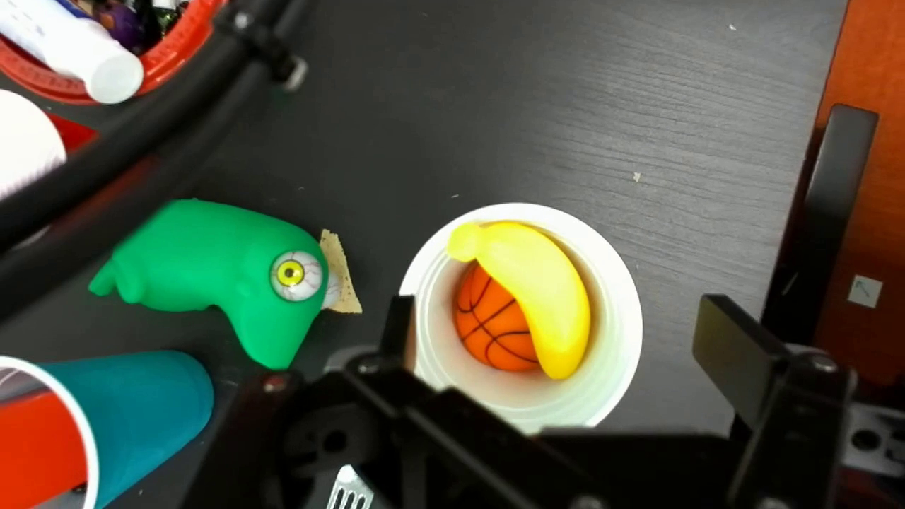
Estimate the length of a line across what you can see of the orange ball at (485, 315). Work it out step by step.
Physical size ≈ 5.5 cm
Opposite edges: (465, 273), (513, 370)
Size in the image = √((513 - 465)² + (370 - 273)²) = 108 px
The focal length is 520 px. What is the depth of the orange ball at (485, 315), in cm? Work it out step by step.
Depth = focal length · physical size / size in the image = 520 · 5.5 / 108 = 26.5 cm
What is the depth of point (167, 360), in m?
0.317
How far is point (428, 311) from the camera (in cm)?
23.3
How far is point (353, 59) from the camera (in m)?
0.334
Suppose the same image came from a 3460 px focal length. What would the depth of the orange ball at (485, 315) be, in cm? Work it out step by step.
Depth = focal length · physical size / size in the image = 3460 · 5.5 / 108 = 176.2 cm
